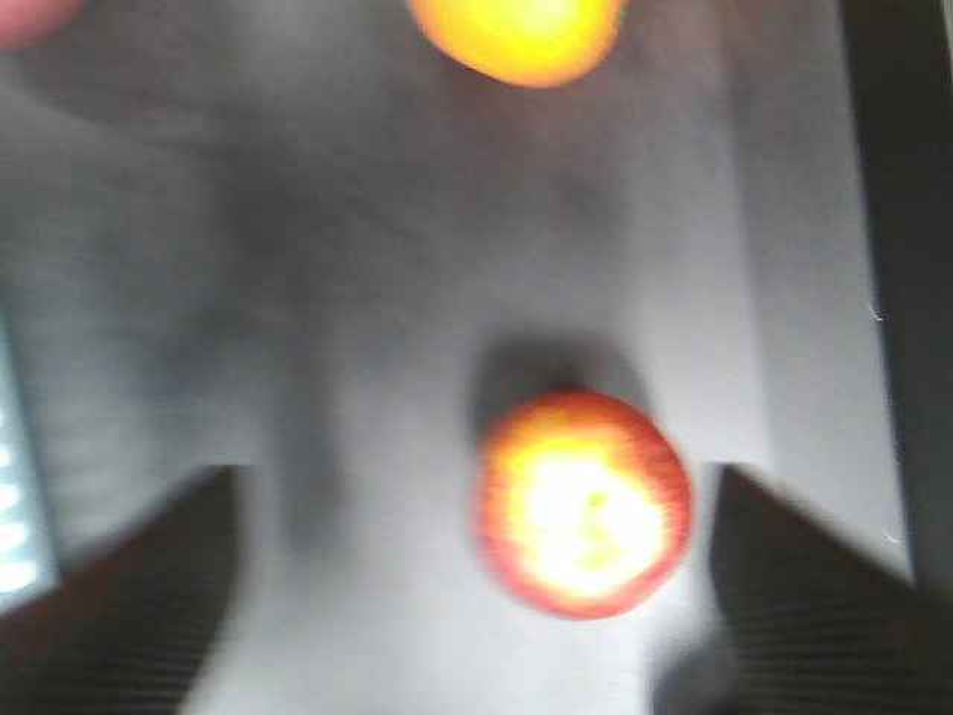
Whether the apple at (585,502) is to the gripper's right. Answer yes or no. yes
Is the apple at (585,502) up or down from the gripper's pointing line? down
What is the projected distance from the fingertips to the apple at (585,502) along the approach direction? 7.2 centimetres
